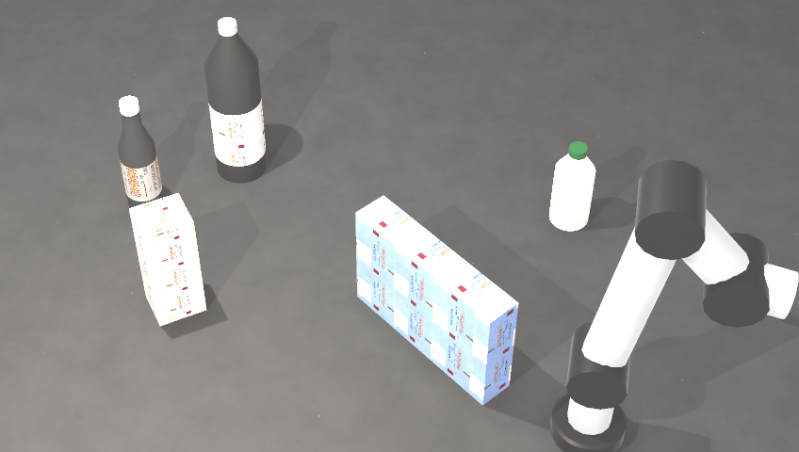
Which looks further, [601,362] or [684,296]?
[684,296]

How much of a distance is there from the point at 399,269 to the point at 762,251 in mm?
539

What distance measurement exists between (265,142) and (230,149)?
0.074 meters

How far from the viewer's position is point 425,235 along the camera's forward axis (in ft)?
6.418

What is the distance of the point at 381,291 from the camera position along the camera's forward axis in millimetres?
2052

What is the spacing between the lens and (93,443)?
6.324 feet

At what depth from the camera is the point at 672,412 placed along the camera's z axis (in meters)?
1.974

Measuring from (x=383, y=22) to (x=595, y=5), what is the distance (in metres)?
0.428

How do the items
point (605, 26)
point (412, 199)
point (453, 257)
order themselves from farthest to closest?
point (605, 26), point (412, 199), point (453, 257)

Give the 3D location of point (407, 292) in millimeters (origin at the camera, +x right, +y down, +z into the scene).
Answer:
(12, 99, 1986)

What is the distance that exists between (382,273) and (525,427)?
1.031 feet

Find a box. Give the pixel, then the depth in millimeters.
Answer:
[169,258], 1988 millimeters

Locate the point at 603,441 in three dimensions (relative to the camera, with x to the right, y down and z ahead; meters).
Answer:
(0.290, 0.306, 1.896)

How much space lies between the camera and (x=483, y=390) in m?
1.953

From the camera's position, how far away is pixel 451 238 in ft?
7.274

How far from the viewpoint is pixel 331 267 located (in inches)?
85.40

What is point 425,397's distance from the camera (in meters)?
1.989

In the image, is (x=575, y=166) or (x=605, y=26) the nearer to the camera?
(x=575, y=166)
